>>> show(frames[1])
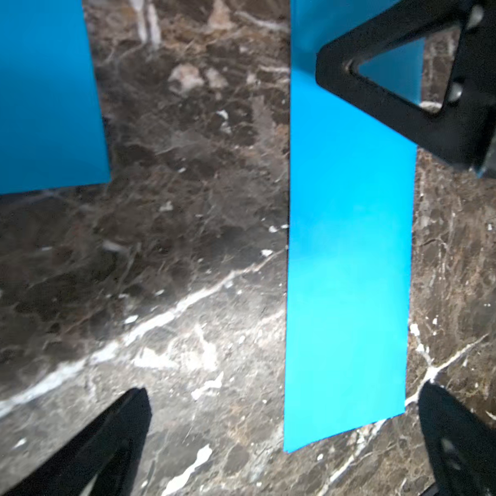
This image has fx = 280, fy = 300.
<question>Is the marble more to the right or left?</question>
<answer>left</answer>
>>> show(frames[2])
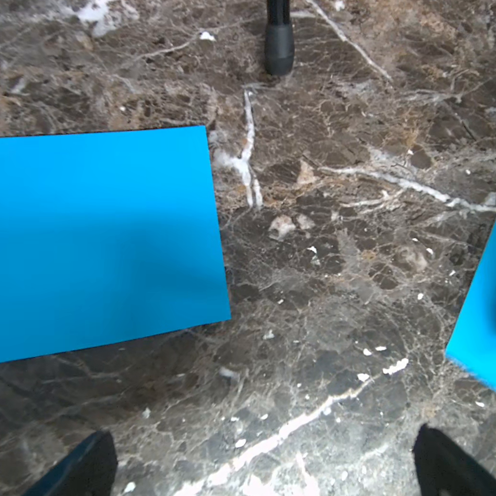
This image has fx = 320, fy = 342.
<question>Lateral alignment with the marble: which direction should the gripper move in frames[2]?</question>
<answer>right</answer>
